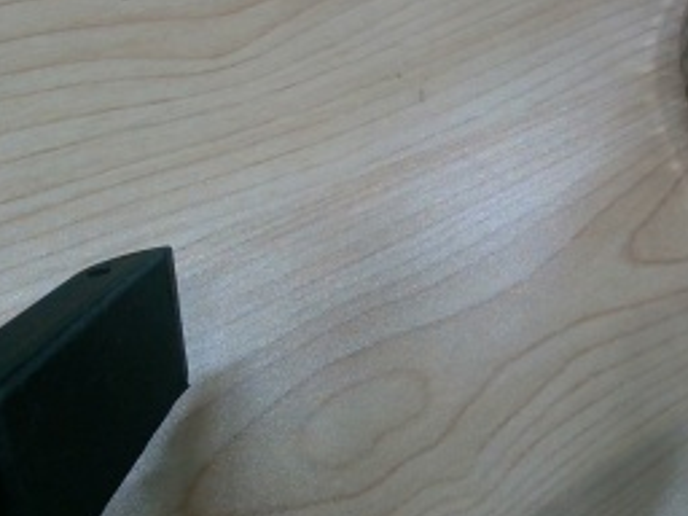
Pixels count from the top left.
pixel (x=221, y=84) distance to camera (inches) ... 5.6
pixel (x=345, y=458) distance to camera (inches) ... 3.9
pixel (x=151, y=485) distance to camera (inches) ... 3.9
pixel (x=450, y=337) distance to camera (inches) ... 4.3
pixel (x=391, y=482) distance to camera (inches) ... 3.8
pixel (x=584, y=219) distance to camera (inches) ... 4.9
